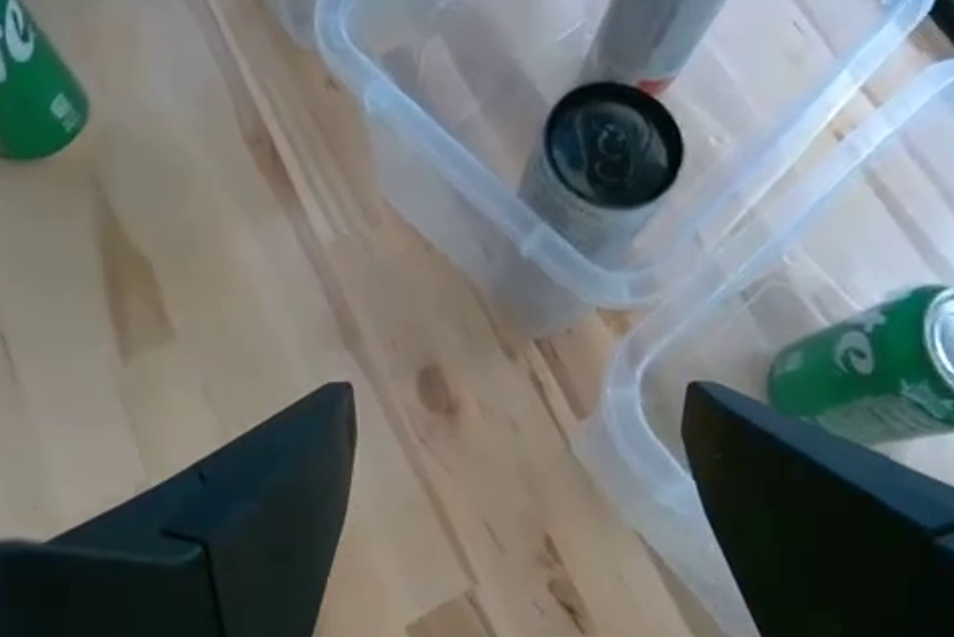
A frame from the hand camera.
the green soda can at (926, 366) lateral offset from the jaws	right by 0.182 m
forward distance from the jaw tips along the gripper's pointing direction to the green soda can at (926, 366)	0.149 m
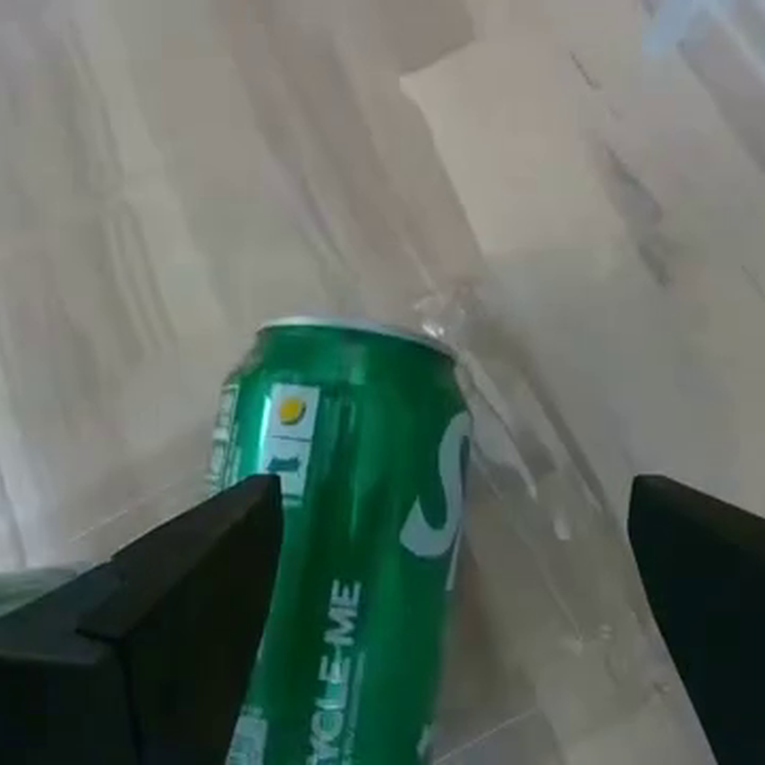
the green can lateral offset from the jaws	left by 0.021 m
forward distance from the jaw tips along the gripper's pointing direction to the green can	0.018 m
